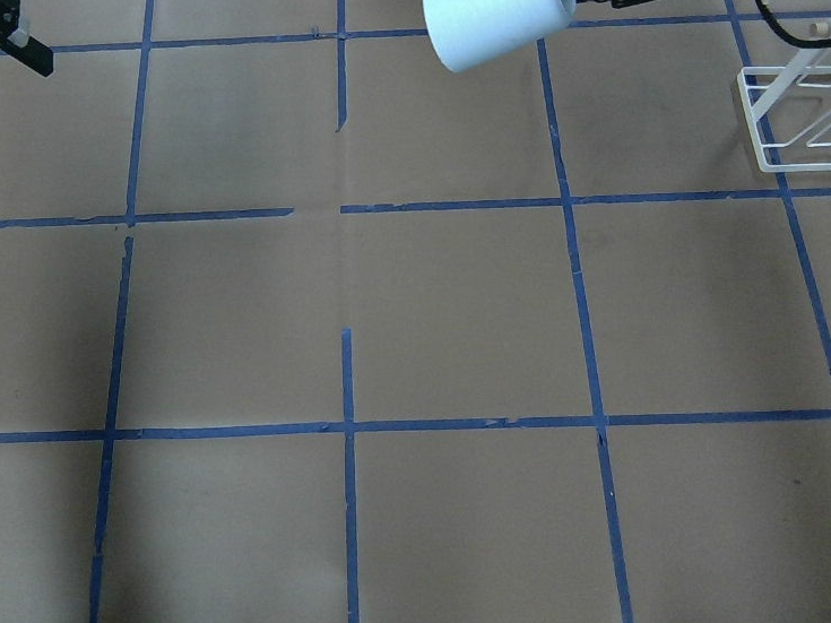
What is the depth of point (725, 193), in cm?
86.5
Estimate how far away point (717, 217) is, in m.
0.856
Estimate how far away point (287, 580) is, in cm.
72.7
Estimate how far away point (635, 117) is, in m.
0.909
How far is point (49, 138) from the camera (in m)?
0.944
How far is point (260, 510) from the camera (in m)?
0.756
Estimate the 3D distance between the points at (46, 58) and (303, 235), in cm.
40.9
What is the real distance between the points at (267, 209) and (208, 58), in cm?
22.4
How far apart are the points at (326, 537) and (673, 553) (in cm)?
31.8
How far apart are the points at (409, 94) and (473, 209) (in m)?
0.167
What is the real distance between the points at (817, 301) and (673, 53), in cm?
32.5
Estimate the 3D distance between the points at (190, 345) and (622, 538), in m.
0.458
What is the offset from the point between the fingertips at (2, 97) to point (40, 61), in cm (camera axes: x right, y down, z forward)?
3.7, -1.9, -3.0
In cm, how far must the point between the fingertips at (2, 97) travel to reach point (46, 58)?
5.5
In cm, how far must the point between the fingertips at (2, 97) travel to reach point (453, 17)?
31.2
